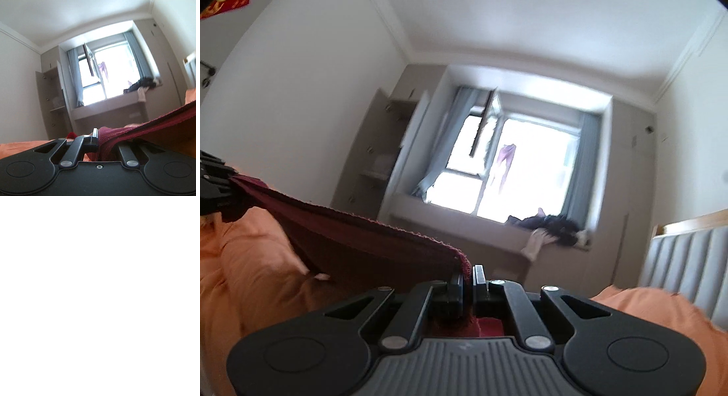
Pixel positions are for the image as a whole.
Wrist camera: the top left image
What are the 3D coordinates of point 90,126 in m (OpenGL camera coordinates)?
(-0.171, -0.659, -2.579)

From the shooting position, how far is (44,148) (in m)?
0.077

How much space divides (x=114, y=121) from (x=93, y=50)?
1.860m

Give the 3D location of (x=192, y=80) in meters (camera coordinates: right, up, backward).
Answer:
(1.372, 0.281, -1.208)

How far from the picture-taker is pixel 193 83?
1202 millimetres

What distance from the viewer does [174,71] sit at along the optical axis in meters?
1.823

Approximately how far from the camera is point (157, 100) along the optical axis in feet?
6.087

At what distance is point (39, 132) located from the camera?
5.901 feet

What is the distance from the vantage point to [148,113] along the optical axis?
73.83 inches

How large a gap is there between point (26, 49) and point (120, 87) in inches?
94.24

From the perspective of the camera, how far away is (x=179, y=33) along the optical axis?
139.9 centimetres

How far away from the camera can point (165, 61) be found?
187.5 centimetres

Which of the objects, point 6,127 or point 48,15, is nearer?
point 6,127

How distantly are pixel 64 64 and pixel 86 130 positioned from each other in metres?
1.594

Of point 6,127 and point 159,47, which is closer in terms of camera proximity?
point 6,127

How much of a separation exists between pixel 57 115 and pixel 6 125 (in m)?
1.347

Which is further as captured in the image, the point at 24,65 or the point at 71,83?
the point at 71,83
